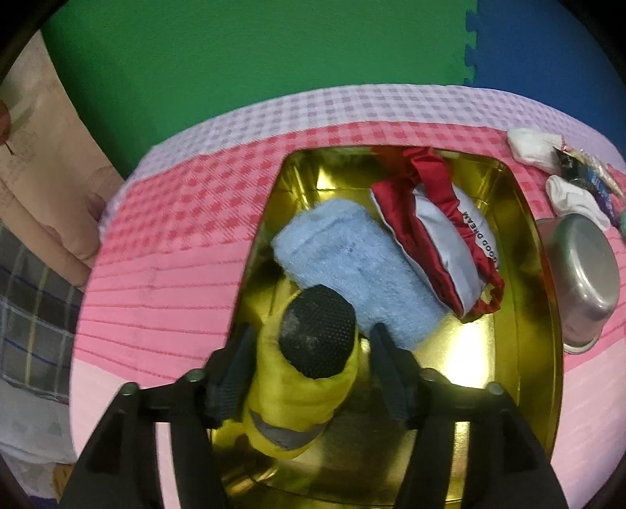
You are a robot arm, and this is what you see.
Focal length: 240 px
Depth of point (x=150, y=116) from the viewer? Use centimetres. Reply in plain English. That's 33.4 centimetres.
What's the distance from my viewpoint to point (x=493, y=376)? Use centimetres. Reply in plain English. Looks like 11.1 centimetres.
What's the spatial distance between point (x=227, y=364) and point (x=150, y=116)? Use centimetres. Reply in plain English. That's roughly 51.1 centimetres.
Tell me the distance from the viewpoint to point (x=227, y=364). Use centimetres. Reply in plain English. Maybe 8.3 centimetres.
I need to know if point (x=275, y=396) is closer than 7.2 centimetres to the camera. No.
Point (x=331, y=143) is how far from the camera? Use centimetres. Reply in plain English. The camera is 24.3 centimetres from point (x=331, y=143).
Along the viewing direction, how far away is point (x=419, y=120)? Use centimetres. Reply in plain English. The camera is 24.0 centimetres from point (x=419, y=120).
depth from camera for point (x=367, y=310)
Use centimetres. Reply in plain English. That's 12.0 centimetres.
